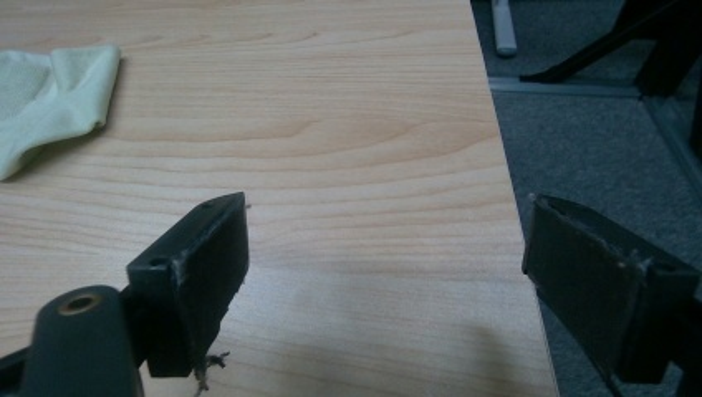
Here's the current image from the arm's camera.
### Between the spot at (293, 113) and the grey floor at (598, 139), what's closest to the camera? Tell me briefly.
The spot at (293, 113) is closer.

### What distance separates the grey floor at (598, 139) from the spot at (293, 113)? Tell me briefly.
It comes to 1.098 metres.

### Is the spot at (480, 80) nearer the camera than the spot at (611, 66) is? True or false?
True.

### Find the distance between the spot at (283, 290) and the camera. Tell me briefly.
Close to 0.129 metres.

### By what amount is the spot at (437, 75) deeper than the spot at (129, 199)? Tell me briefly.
Approximately 0.046 metres.

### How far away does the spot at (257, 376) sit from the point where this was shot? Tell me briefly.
Roughly 0.111 metres from the viewpoint.

